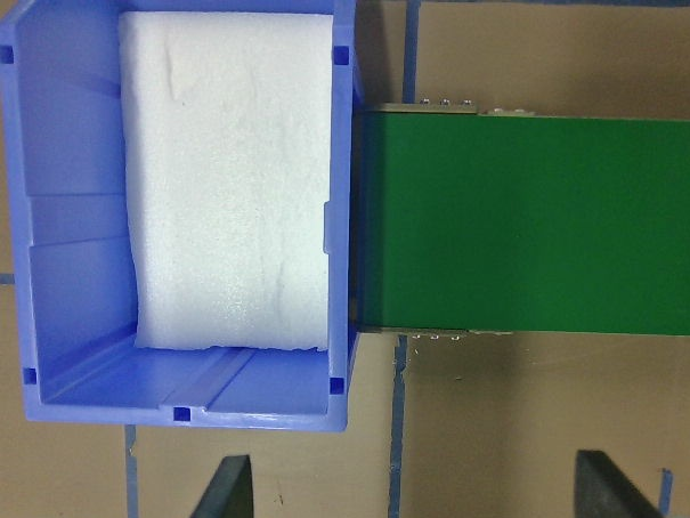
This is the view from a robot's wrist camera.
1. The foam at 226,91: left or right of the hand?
Should be left.
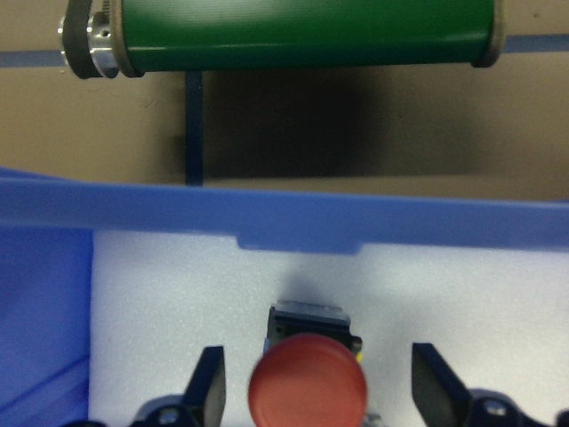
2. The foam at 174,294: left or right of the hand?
Should be left.
